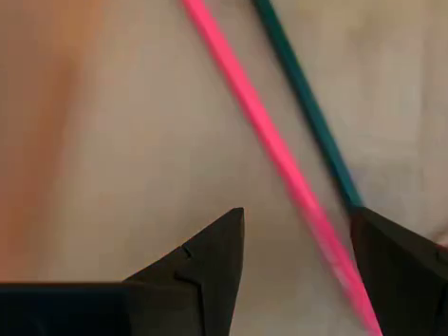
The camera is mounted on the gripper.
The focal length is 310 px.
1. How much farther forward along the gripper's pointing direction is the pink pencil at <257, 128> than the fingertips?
about 0.023 m
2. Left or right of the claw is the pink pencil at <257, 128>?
left
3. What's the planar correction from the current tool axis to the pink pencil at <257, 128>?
left: 0.014 m; up: 0.027 m
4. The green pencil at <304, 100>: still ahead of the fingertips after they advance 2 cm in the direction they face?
yes
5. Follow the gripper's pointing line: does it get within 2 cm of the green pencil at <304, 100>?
no
